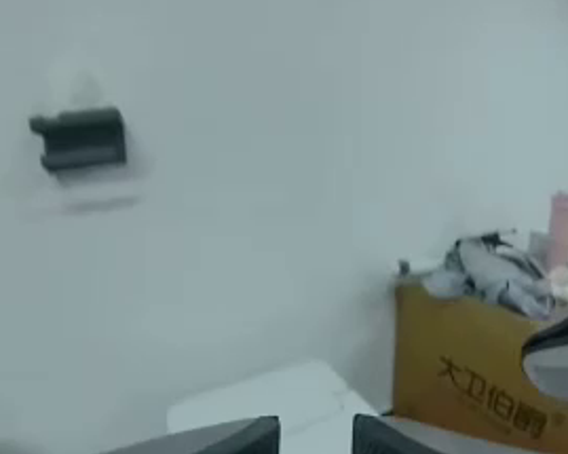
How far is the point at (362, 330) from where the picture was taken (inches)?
37.7
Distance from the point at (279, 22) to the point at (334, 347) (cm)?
92.1
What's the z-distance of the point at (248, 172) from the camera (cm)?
76.9
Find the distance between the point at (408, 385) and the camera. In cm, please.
95.3
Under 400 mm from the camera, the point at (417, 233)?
No
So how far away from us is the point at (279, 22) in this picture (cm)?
74.5
